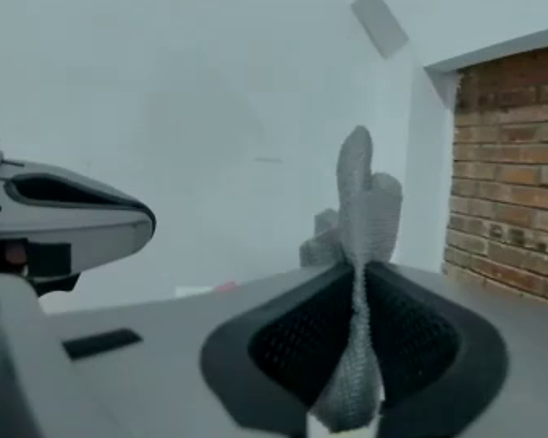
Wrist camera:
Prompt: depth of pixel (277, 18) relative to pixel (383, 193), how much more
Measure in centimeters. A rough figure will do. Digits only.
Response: 47

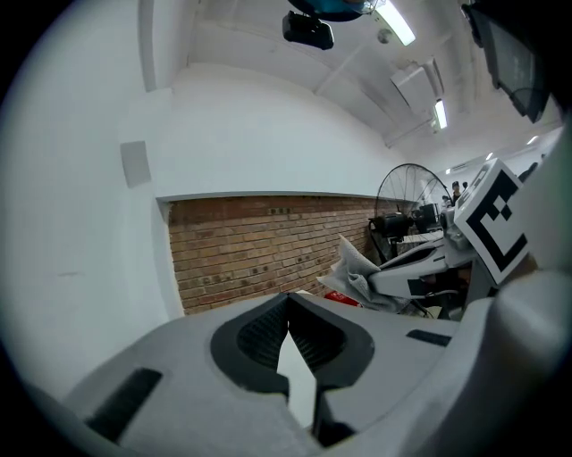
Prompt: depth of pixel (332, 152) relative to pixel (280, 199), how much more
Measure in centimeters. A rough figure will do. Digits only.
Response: 24

